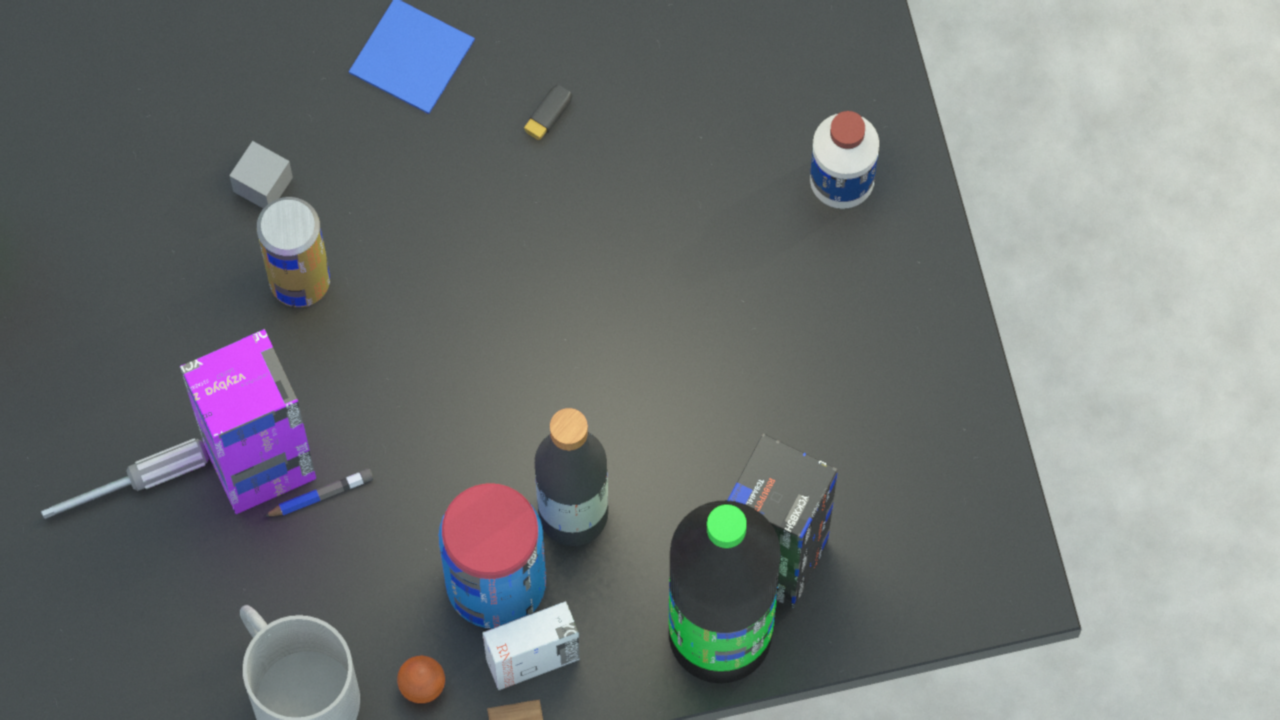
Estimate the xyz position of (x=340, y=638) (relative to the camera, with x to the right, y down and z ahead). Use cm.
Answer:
(-24.6, 22.9, 348.3)

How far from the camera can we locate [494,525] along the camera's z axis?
3.46 m

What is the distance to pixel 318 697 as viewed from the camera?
3.57 m

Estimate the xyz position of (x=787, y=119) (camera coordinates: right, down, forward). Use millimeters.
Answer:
(130, -212, 3749)

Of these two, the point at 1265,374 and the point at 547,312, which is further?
the point at 1265,374

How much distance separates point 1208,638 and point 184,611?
52.23 inches

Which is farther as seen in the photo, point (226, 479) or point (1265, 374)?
point (1265, 374)

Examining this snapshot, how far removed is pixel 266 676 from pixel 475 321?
36.3cm

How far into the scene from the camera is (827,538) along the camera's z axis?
11.807ft

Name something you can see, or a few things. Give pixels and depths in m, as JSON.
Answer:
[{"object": "can", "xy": [293, 252], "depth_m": 3.566}]

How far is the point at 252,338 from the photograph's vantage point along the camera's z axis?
3.46m

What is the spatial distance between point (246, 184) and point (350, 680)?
1.571 feet

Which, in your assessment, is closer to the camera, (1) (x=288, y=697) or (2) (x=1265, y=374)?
(1) (x=288, y=697)

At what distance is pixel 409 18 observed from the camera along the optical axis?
12.392 feet

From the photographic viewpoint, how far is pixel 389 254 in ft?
12.16

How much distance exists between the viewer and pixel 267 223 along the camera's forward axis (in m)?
3.57

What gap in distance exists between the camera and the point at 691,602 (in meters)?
3.38

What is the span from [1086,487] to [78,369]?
130.2 cm
